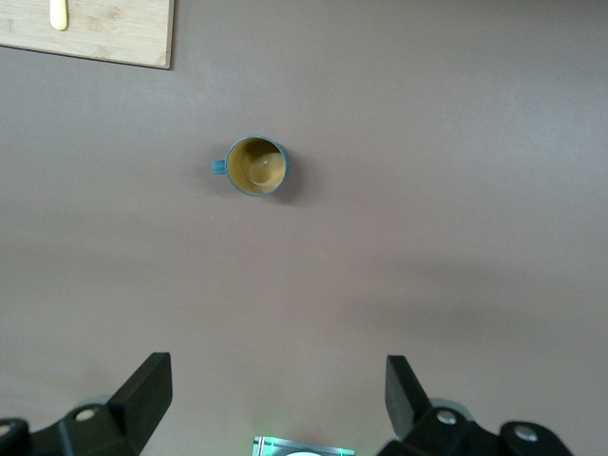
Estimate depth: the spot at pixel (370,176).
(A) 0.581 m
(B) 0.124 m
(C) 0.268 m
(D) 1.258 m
A
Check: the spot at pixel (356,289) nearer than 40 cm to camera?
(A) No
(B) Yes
A
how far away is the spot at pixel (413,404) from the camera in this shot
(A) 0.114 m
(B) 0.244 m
A
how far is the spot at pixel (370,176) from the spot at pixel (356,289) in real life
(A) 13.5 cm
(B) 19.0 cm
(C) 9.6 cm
B
